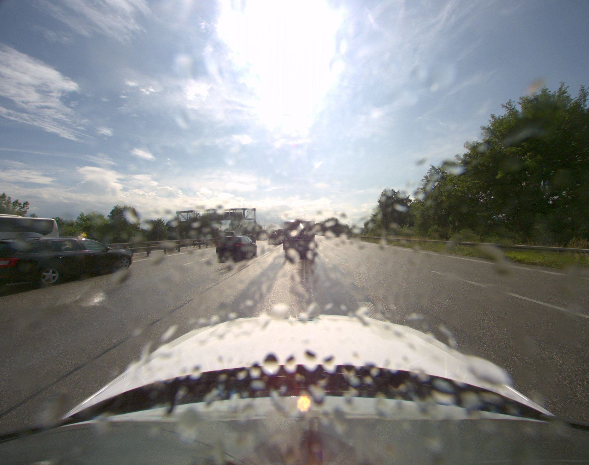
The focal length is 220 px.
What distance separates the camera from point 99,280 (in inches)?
291

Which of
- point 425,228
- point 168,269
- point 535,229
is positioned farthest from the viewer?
point 425,228

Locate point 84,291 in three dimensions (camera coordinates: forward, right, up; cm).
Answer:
(596, -579, -162)

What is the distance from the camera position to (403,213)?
3599 centimetres

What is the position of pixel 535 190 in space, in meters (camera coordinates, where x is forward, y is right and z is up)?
(14.06, 15.12, 2.55)

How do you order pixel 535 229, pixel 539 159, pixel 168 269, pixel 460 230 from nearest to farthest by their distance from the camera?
pixel 168 269 → pixel 539 159 → pixel 535 229 → pixel 460 230

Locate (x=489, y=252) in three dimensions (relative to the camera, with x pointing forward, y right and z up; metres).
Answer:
(12.03, 10.40, -1.13)

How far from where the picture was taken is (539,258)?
31.2 ft

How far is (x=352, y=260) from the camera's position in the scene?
11.8 metres

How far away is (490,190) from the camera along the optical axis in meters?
18.8

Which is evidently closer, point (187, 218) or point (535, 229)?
point (535, 229)

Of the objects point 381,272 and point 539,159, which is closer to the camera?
point 381,272

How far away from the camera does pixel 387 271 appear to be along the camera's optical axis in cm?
824

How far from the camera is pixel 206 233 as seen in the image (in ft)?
260

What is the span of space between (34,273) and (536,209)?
77.4 feet

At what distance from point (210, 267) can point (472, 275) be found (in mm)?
10092

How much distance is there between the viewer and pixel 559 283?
604cm

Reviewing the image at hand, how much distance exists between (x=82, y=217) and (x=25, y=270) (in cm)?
6021

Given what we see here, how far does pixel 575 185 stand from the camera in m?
12.4

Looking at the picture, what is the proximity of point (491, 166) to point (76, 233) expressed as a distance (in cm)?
3595

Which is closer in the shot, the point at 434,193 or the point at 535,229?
the point at 535,229

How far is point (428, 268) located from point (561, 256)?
5.82 metres

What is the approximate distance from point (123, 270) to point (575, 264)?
17993 millimetres
